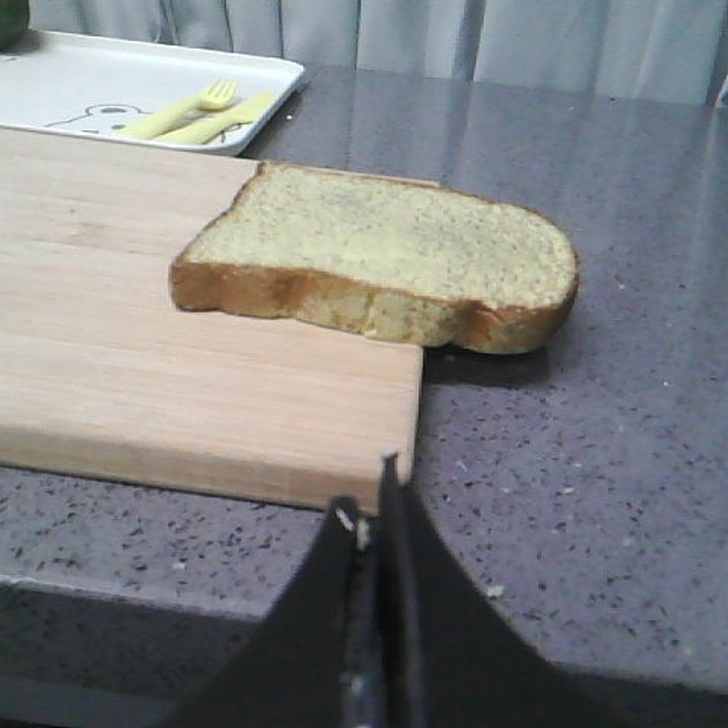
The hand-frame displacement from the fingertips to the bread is 0.005 m right, 0.004 m up and 0.172 m forward.
